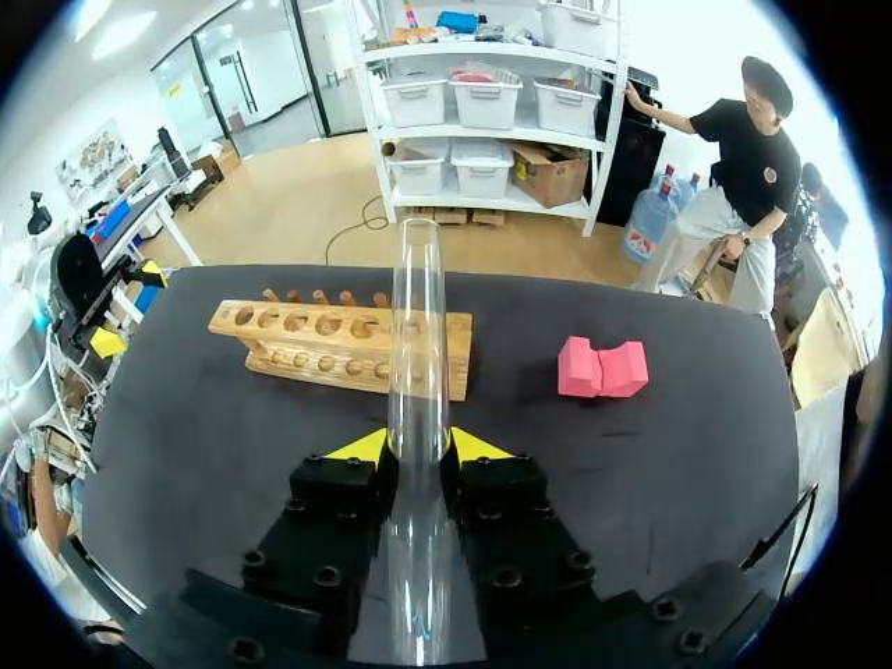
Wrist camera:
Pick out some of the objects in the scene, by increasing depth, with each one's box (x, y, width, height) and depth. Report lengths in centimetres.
- wooden test tube rack: [208, 295, 264, 106]; 20.4 cm
- pink block: [558, 336, 44, 61]; 22.3 cm
- pink block: [597, 341, 52, 56]; 22.3 cm
- white plastic storage bin: [534, 78, 67, 59]; 91.3 cm
- white plastic storage bin: [449, 72, 74, 58]; 95.4 cm
- white plastic storage bin: [380, 74, 67, 53]; 100.7 cm
- large blue water bottle: [623, 183, 54, 80]; 112.0 cm
- cardboard box: [509, 142, 81, 66]; 120.0 cm
- white plastic storage bin: [450, 139, 64, 60]; 126.1 cm
- white plastic storage bin: [387, 138, 62, 57]; 133.3 cm
- cardboard box: [471, 209, 35, 17]; 153.8 cm
- cardboard box: [216, 141, 25, 36]; 274.1 cm

